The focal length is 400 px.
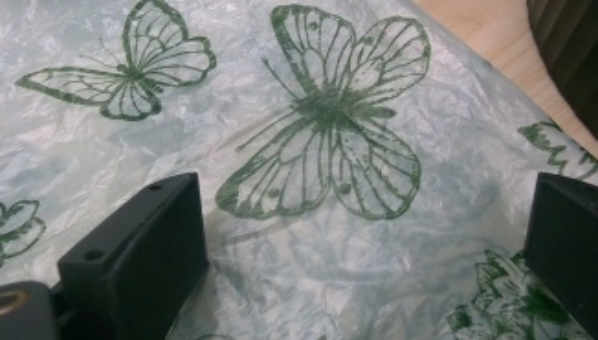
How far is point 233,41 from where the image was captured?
0.411 ft

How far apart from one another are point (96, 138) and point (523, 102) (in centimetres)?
11.3

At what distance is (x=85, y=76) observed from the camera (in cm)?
12.0

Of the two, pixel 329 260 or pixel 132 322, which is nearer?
pixel 132 322

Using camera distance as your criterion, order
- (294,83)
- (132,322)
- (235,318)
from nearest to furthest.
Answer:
1. (132,322)
2. (235,318)
3. (294,83)

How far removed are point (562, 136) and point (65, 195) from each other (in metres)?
0.12

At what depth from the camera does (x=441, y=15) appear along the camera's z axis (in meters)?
0.14

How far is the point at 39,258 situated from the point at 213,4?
3.62 inches

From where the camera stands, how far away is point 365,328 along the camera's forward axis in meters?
0.08

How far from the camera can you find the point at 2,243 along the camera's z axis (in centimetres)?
9.5

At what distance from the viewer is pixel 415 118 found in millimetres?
101

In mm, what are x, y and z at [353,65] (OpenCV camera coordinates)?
(16, -30, 113)

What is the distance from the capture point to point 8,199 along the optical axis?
0.10m

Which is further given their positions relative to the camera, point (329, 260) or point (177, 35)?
point (177, 35)

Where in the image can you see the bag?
(331, 133)

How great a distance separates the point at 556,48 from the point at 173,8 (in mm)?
126

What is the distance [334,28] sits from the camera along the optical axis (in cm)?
12.1

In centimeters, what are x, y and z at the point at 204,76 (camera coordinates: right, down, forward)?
(-2.7, -2.7, 11.8)
